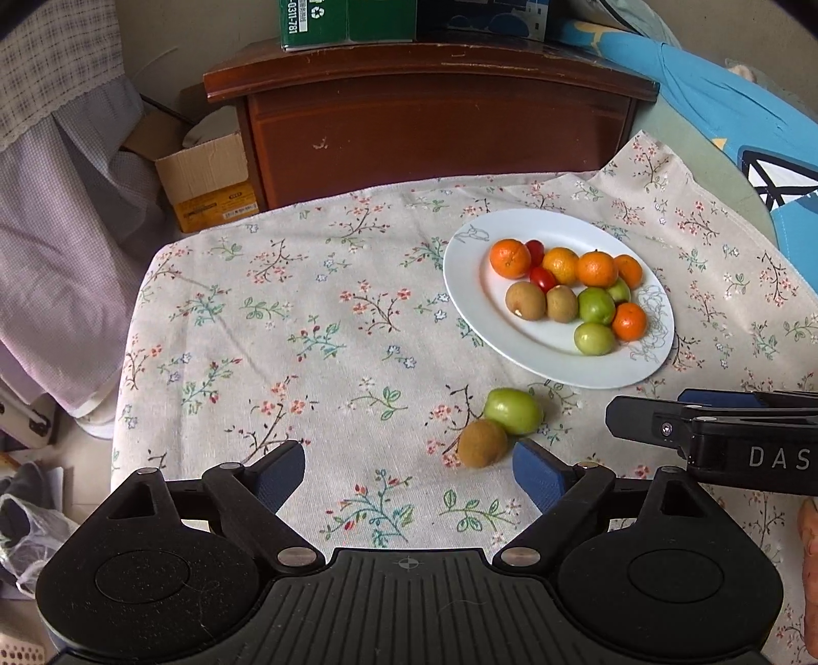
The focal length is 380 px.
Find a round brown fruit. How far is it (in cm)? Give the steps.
Position in the image: (526, 303)
Endpoints: (524, 319), (527, 281)
Size in pixels = √((527 - 524)² + (319 - 281)²) = 38 px
True size ≈ 2.7 cm
Depth = focal length · true size / size in pixels = 380 · 2.7 / 38 = 27.0 cm
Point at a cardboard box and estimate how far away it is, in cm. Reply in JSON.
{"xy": [205, 183], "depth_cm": 40.9}
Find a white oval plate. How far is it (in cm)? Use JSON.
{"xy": [541, 347], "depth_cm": 25.3}
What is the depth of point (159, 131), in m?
0.424
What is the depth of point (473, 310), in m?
0.266
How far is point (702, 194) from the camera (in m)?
0.286
